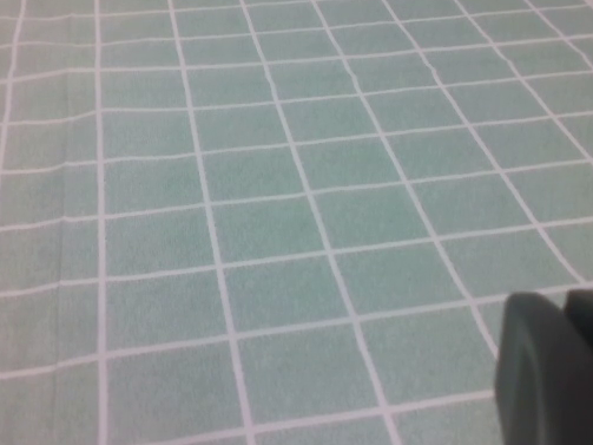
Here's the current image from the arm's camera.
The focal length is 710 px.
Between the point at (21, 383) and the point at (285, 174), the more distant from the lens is the point at (285, 174).
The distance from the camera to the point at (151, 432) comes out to 26.5 cm.
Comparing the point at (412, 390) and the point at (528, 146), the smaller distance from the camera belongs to the point at (412, 390).
